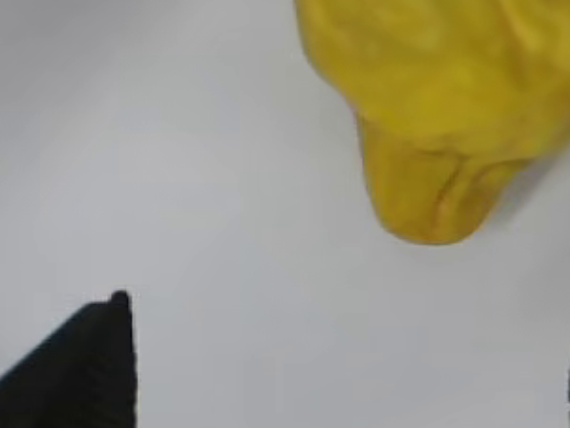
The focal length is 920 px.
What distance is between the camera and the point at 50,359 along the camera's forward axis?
102 mm

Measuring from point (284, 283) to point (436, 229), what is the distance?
0.057 meters

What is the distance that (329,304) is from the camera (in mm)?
250

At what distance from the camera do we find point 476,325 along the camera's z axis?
237mm

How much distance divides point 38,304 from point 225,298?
59 millimetres

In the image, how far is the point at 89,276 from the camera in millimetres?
274

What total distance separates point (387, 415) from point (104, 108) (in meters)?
0.116

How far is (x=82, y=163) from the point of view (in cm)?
27.1

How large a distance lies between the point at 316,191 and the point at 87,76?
75 millimetres

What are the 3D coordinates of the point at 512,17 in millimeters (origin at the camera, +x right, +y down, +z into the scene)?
(43, -37, 170)

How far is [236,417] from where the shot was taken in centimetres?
26.3

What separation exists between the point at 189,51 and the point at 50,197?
60mm

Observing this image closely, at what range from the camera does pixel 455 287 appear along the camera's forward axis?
23.8 cm

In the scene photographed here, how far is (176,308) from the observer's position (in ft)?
0.873

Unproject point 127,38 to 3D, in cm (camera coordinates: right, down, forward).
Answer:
(-4.4, -4.9, 26.3)

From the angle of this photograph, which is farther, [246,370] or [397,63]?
[246,370]

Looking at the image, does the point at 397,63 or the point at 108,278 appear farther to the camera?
the point at 108,278

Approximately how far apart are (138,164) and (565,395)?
0.430ft

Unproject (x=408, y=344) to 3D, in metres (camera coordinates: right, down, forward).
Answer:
(0.033, 0.034, 0.244)

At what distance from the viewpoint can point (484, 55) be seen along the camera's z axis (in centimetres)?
17.2
